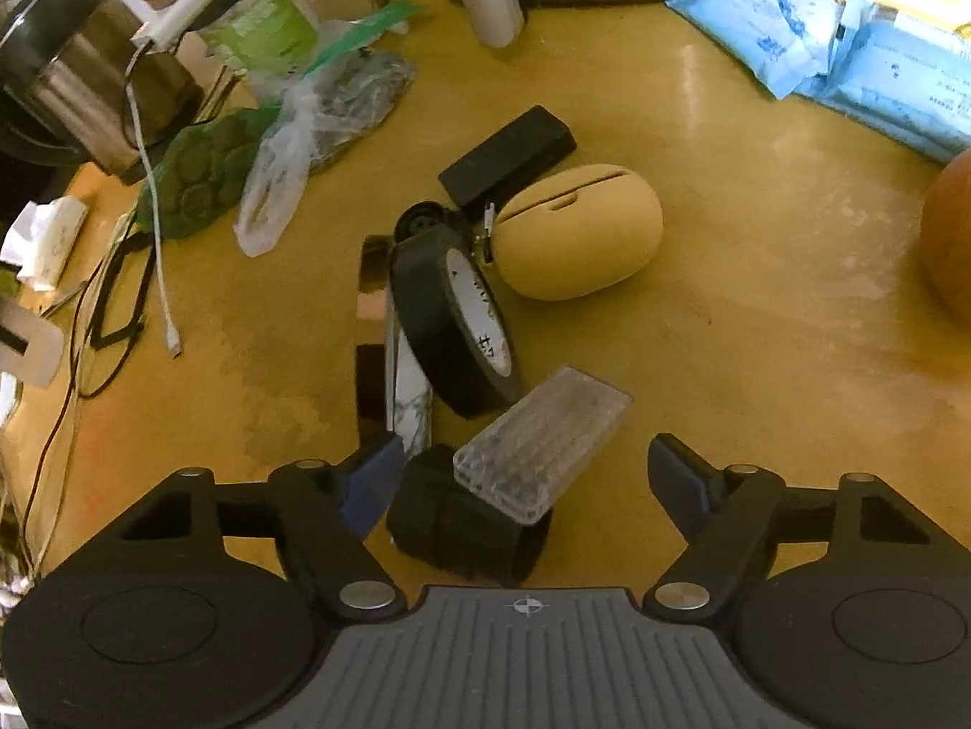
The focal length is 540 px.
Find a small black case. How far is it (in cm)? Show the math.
Position in the image: (534, 142)
Edges: (454, 201), (562, 122)
Span in pixels = sqrt((562 - 454)^2 + (201 - 122)^2) = 134 px
Physical span ≈ 6.9 cm
Distance from the camera = focal length * physical span / span in pixels = 540 * 6.9 / 134 = 27.8 cm
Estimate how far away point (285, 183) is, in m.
0.33
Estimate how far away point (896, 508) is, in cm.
7.0
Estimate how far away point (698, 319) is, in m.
0.21
